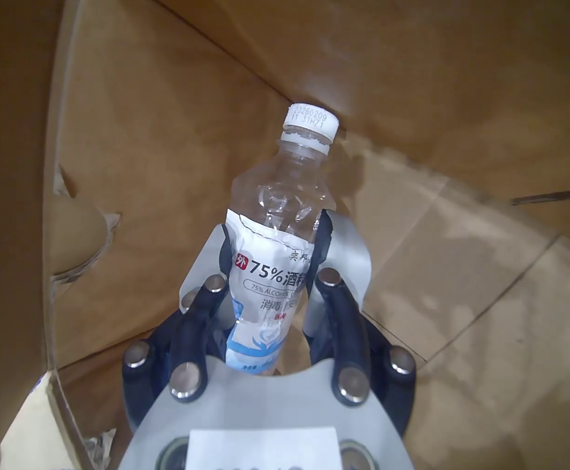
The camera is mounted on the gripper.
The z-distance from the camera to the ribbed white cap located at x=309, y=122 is twelve centimetres.
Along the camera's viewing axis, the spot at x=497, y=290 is twelve centimetres out.
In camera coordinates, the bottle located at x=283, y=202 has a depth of eleven centimetres.
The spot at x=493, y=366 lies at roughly thirteen centimetres from the camera.
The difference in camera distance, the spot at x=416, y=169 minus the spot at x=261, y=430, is nine centimetres.
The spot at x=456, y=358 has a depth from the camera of fourteen centimetres.
